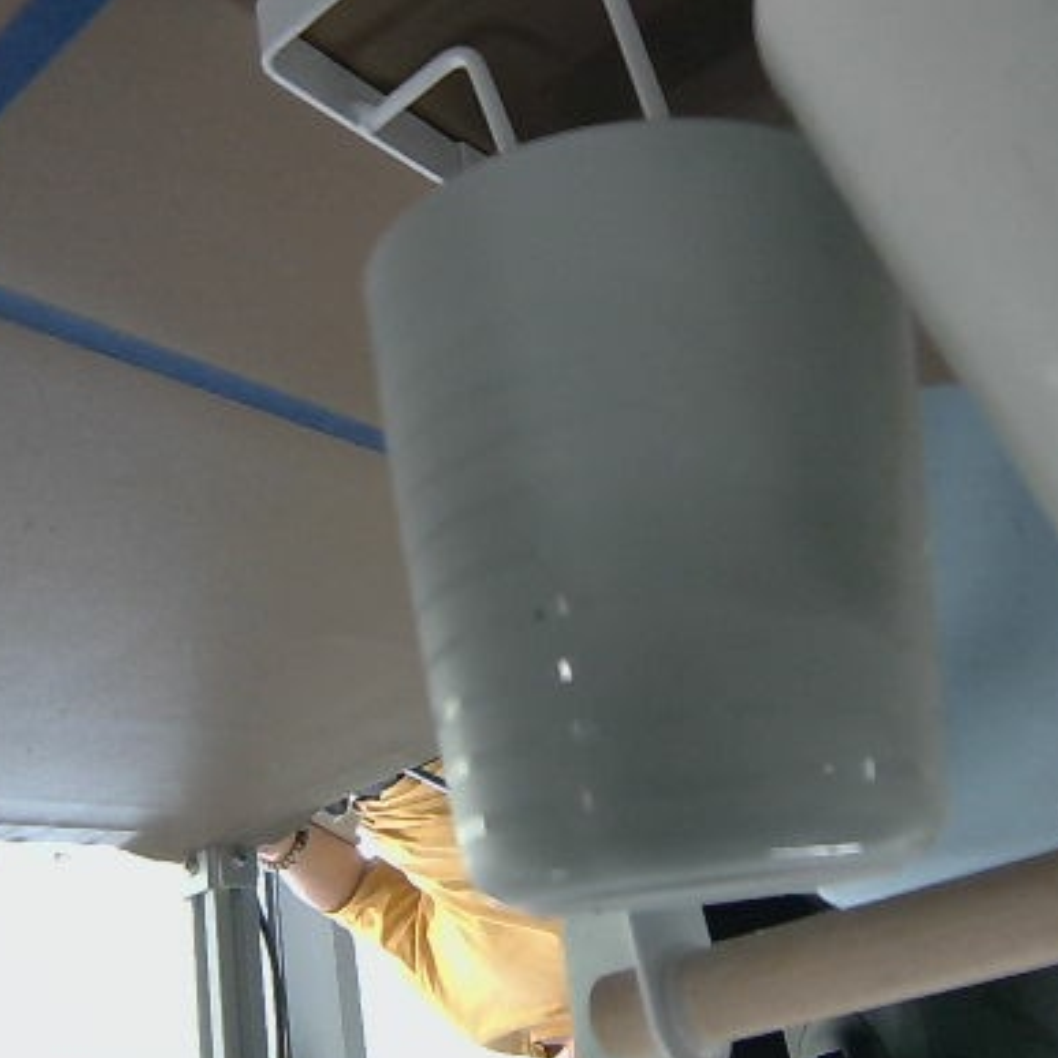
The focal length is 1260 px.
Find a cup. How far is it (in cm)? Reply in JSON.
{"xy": [643, 354], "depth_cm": 13.8}
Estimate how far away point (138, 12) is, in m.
0.220
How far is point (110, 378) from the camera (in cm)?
31.3
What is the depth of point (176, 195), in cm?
26.1
